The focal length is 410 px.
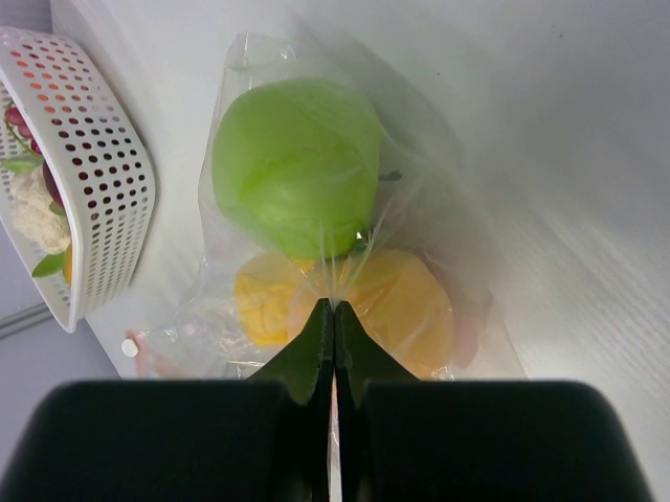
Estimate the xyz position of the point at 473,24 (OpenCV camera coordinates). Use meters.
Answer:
(0.052, -0.089, 0.157)

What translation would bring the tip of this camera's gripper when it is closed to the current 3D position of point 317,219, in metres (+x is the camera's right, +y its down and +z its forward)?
(-0.006, -0.033, 0.004)

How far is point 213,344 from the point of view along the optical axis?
426 millimetres

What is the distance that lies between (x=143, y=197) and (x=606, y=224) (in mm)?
360

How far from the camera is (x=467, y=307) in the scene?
204 mm

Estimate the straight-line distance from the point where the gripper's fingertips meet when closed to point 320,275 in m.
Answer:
0.02

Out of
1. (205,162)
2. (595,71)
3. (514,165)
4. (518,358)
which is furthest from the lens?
(205,162)

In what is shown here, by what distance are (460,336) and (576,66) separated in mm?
129

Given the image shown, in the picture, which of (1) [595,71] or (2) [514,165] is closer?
(1) [595,71]

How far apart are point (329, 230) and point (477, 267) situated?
0.08 m

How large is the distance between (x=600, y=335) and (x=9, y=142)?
0.62 meters

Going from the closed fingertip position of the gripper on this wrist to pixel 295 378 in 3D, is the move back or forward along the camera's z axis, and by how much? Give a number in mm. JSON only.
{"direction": "back", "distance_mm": 70}

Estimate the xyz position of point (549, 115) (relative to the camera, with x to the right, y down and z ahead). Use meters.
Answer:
(0.078, -0.052, 0.151)

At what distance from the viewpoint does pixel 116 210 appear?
355 millimetres

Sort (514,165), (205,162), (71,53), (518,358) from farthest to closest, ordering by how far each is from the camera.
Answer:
(71,53)
(205,162)
(518,358)
(514,165)

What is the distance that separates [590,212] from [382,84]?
106 millimetres

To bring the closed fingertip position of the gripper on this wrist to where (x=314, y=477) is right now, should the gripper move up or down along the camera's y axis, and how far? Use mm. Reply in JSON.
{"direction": "down", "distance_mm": 17}

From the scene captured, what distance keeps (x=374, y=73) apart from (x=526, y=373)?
16.0 cm

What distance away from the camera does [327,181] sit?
0.501ft

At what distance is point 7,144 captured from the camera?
1.610 feet

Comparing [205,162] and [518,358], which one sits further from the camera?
[205,162]

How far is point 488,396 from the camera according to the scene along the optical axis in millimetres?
33

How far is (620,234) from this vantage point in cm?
14.8

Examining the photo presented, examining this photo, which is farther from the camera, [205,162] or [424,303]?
[205,162]

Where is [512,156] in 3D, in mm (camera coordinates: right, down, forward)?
(70, -40, 164)

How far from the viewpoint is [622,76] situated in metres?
0.13

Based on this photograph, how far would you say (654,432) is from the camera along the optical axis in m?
0.16
